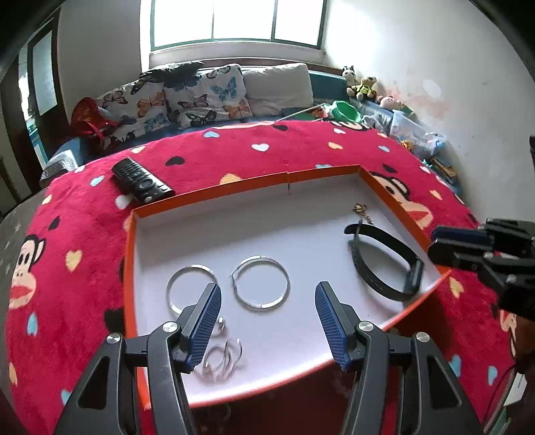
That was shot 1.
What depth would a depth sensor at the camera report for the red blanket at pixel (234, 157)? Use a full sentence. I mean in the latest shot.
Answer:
The camera is separated from the red blanket at pixel (234, 157) by 30.7 cm.
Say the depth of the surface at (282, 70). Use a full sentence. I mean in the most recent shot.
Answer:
Measured from the camera, the surface at (282, 70) is 126.3 cm away.
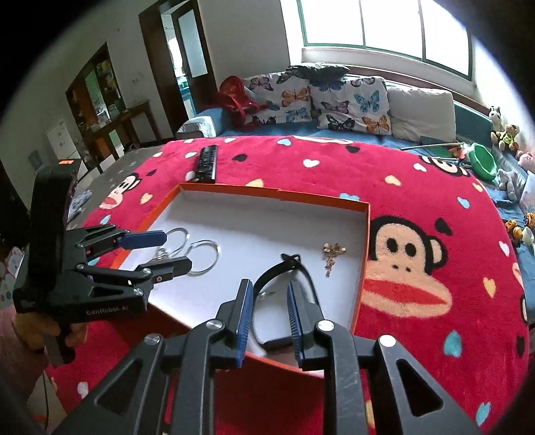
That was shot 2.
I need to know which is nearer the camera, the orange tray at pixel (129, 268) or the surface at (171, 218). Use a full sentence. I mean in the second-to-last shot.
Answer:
Between the orange tray at pixel (129, 268) and the surface at (171, 218), the one closer to the camera is the orange tray at pixel (129, 268).
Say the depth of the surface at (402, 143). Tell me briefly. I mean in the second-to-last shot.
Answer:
The depth of the surface at (402, 143) is 117.5 cm.
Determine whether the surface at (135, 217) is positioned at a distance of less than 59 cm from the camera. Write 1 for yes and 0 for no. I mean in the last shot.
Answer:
1
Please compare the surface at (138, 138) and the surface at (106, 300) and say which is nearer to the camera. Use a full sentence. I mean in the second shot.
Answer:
Weighing the surface at (138, 138) against the surface at (106, 300) for camera distance, the nearer is the surface at (106, 300).
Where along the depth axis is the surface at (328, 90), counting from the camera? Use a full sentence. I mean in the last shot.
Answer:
In camera coordinates, the surface at (328, 90) has a depth of 121.6 cm.
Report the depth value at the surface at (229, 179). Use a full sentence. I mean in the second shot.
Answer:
The image puts the surface at (229, 179) at a depth of 34.9 cm.
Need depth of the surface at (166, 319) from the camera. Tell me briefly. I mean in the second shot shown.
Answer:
The surface at (166, 319) is at a depth of 19.1 cm.
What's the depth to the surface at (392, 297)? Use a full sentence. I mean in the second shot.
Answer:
Measured from the camera, the surface at (392, 297) is 17.3 cm away.
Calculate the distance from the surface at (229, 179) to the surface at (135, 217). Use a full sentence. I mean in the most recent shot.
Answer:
The surface at (229, 179) and the surface at (135, 217) are 19.7 cm apart.
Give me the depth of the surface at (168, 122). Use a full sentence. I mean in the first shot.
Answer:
The range from the camera to the surface at (168, 122) is 121.7 cm.
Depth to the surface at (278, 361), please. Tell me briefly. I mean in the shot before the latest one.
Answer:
The surface at (278, 361) is at a depth of 13.4 cm.
